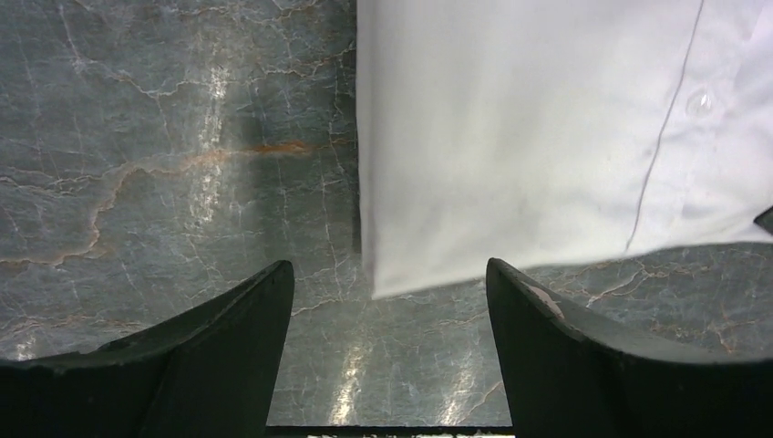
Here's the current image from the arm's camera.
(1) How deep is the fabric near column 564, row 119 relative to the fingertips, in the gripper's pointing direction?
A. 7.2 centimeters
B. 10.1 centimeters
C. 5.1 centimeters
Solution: A. 7.2 centimeters
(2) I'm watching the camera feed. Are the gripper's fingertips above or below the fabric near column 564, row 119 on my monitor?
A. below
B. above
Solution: A. below
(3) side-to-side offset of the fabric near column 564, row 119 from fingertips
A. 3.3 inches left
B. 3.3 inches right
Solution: B. 3.3 inches right
